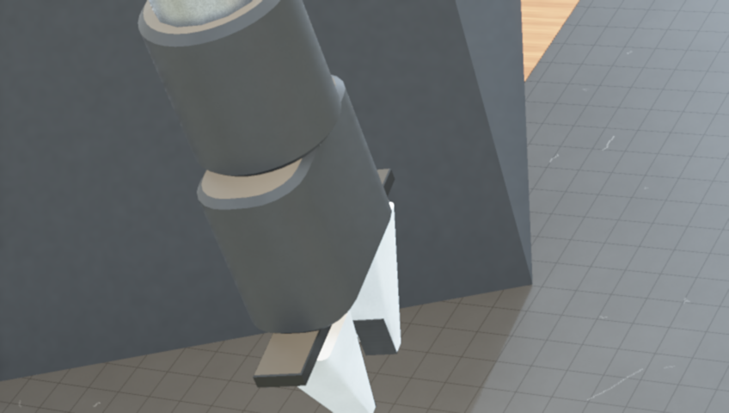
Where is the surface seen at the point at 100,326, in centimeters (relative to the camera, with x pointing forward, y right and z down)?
(117.7, -13.2, 6.0)

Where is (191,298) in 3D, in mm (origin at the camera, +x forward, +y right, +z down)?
(1165, -86, 46)

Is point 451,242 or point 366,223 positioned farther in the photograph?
point 451,242

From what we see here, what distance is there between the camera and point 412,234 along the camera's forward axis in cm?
113.7

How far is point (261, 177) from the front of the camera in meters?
0.804

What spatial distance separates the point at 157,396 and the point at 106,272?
6.6 cm

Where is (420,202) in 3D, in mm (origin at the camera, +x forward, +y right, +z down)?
(1126, 27, -2)

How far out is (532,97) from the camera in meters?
1.286

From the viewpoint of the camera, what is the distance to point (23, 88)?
109.5 centimetres

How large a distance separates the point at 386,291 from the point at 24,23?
27.6cm

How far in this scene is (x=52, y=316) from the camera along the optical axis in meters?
1.174

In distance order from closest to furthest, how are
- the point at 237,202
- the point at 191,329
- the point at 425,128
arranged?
the point at 237,202, the point at 425,128, the point at 191,329

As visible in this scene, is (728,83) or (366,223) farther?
(728,83)

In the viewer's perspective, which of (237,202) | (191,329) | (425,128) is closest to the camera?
(237,202)

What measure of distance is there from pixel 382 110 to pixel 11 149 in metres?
0.178

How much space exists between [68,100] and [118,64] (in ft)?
0.105

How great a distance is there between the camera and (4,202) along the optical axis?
3.720 feet

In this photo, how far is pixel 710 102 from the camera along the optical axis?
1239mm

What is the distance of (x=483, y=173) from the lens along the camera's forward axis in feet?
3.657

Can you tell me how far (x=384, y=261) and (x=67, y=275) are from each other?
31.9 centimetres

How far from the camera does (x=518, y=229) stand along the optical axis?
1.138 meters

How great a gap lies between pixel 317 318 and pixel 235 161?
65 millimetres

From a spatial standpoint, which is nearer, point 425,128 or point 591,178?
point 425,128
